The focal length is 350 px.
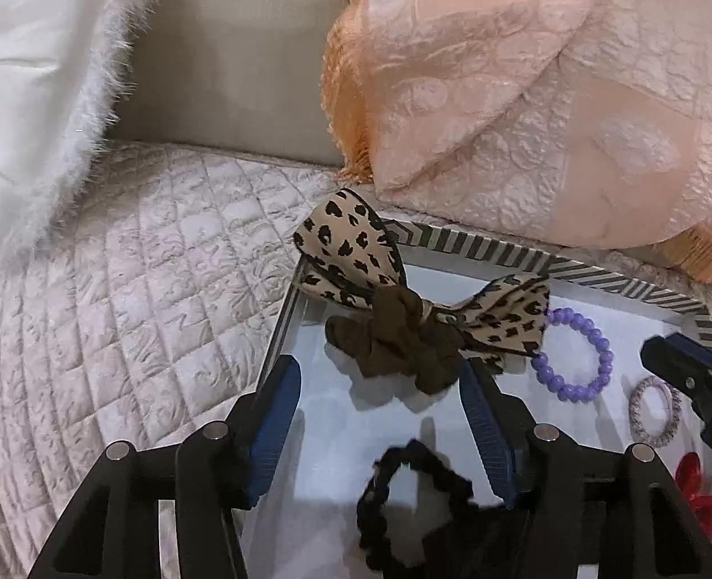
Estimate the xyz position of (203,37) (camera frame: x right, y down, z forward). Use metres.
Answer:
(-0.134, -0.212, 0.219)

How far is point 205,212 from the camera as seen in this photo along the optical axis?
0.806 ft

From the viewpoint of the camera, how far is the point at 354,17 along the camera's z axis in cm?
14.7

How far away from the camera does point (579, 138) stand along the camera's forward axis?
18.8 centimetres

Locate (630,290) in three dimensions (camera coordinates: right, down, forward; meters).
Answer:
(0.200, 0.002, 0.198)

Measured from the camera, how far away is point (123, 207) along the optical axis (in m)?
0.240

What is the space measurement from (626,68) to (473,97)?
11.5cm

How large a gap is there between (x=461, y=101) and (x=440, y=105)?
0.046ft

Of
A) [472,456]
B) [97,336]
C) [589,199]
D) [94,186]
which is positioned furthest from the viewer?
[94,186]

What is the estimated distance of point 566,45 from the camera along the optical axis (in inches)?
5.98

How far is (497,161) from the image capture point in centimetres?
22.4

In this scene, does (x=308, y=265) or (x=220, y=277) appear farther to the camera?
(x=220, y=277)

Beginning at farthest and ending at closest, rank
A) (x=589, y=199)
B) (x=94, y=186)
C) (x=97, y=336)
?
(x=94, y=186) > (x=589, y=199) > (x=97, y=336)

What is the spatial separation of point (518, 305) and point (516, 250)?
3.7 centimetres

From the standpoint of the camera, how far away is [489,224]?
0.797 feet

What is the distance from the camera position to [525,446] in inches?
2.77

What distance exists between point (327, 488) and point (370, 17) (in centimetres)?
23.7

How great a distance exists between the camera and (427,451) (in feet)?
0.503

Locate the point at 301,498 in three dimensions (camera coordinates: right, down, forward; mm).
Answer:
(-27, 98, 143)

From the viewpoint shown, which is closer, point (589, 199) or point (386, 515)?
point (386, 515)

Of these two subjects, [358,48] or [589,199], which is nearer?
[358,48]

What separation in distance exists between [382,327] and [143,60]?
32.6cm

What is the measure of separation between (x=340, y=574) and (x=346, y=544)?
17mm
